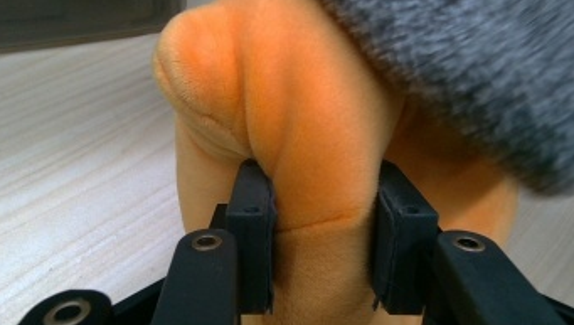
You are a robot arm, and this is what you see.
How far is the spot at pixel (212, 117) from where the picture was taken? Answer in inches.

3.7 inches

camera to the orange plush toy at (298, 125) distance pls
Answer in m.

0.085 metres

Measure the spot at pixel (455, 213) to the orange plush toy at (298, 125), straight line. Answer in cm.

6.4 centimetres

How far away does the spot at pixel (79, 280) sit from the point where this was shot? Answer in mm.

147 millimetres

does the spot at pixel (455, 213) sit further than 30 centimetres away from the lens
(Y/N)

N

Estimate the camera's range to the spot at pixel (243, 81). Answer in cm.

9.0 centimetres

